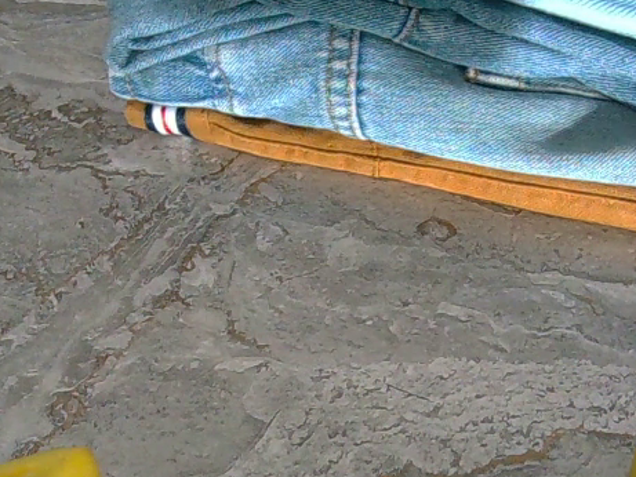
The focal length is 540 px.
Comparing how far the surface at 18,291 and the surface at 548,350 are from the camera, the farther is the surface at 18,291.
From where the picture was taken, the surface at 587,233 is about 19 centimeters away.
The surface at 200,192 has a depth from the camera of 22 centimeters.
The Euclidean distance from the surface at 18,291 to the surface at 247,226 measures 8 centimeters.
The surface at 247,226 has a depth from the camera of 21 centimeters.
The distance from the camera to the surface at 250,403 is 16 centimeters.
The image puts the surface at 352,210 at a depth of 21 centimeters.
